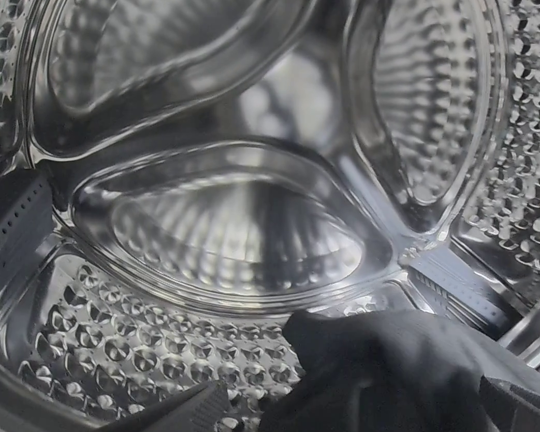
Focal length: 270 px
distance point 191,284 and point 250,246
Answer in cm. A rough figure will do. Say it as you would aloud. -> Eight centimetres.
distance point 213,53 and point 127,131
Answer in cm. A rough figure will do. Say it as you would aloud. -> Ten centimetres.
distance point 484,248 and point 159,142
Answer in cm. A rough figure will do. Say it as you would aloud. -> Thirty-six centimetres.
